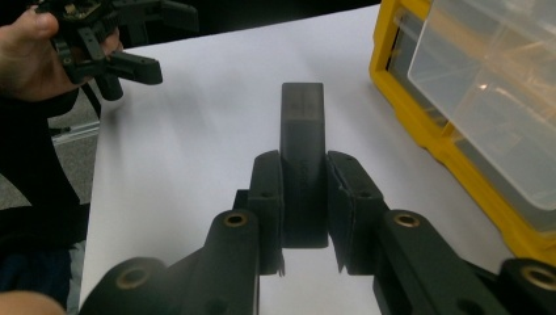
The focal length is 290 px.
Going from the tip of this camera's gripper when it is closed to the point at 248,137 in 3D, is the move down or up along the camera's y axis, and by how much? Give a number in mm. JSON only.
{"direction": "up", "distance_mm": 29}

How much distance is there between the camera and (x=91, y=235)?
0.850 feet

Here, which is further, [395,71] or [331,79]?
[331,79]

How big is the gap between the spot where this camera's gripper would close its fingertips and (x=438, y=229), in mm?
201

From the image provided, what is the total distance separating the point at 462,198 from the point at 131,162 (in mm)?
339

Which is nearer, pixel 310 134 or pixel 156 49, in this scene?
pixel 310 134

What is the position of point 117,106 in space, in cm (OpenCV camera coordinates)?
(-20.7, -6.4, 36.7)

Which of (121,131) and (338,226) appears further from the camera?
(121,131)

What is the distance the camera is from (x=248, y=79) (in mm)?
397

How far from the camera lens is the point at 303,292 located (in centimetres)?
22.5

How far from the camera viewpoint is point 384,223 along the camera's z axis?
0.065m

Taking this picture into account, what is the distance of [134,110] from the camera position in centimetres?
36.2

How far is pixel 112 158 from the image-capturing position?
12.38 inches

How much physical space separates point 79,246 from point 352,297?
376 mm

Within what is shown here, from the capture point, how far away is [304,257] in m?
0.241

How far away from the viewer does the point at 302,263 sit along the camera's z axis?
0.783 feet

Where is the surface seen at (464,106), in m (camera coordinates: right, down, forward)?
(0.113, -0.030, 0.170)

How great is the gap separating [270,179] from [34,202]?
1.790 feet

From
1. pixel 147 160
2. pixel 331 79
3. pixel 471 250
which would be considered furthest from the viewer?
pixel 331 79

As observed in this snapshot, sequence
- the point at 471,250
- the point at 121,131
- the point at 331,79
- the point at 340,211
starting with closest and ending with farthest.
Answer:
1. the point at 340,211
2. the point at 471,250
3. the point at 121,131
4. the point at 331,79

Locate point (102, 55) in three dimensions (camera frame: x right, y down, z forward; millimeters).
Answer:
(-143, -83, 232)

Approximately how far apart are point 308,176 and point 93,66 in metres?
0.227

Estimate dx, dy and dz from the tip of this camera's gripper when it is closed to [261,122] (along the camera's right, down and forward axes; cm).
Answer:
(-2.8, -4.7, 23.1)

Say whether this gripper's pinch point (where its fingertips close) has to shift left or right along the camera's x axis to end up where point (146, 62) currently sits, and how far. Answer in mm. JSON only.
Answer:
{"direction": "left", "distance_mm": 115}

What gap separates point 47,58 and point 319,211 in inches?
13.19

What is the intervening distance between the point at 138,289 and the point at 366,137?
30.1 centimetres

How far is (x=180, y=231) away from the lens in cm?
25.9
